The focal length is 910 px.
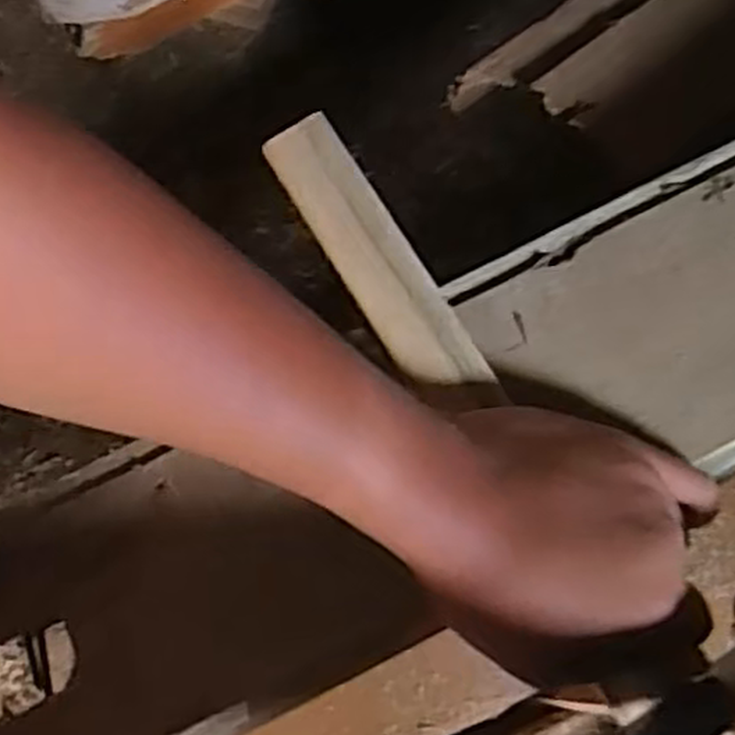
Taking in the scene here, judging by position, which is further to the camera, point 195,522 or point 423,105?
point 423,105

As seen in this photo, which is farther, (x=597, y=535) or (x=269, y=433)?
(x=597, y=535)

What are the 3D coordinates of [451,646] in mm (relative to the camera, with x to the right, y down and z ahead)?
(42, 141, 478)

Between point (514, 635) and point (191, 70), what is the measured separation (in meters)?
0.586

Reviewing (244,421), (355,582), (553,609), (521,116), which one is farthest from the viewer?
(521,116)

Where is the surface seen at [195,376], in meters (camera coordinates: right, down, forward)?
(-0.057, 0.003, 0.299)

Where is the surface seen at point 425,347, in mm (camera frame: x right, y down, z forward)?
(26, -9, 413)

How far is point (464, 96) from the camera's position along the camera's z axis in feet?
1.750

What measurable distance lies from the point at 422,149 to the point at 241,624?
1.453ft

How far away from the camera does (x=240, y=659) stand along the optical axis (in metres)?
0.398

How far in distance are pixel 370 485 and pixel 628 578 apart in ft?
0.331

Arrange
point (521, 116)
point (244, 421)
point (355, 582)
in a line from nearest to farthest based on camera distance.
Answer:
point (244, 421) < point (355, 582) < point (521, 116)

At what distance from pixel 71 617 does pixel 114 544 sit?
36mm

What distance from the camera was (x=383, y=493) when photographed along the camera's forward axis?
337mm

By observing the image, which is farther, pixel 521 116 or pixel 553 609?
pixel 521 116

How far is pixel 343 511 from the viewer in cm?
34.0

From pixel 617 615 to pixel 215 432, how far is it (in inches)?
6.28

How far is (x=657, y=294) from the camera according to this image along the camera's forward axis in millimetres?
429

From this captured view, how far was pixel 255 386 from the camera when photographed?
0.308 m

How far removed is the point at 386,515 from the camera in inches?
13.46

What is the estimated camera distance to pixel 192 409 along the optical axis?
0.306 m

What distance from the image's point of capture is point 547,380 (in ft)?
1.366

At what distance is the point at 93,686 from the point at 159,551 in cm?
6.2
